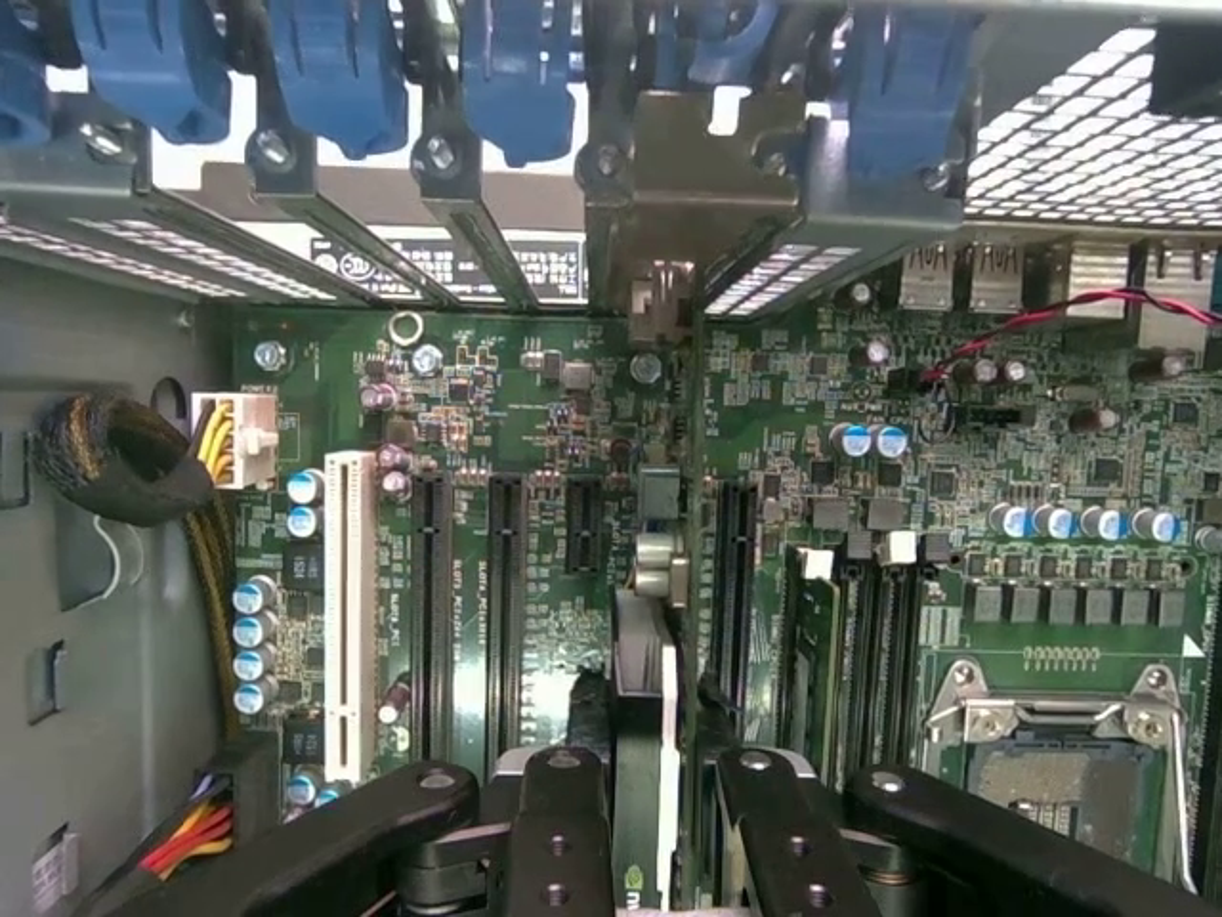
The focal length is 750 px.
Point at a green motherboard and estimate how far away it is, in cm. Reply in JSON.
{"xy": [1072, 495], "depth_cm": 20.7}
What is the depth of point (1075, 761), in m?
0.211
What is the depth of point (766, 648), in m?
0.208
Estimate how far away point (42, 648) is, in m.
0.145
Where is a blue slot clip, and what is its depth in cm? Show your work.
Position in the image: (518, 77)
Opposite edges: (463, 84), (568, 84)
Size in the image = 568 - 463 = 105 px
True size ≈ 1.1 cm
Depth = focal length × true size / size in the image = 750 × 1.1 / 105 = 7.9 cm
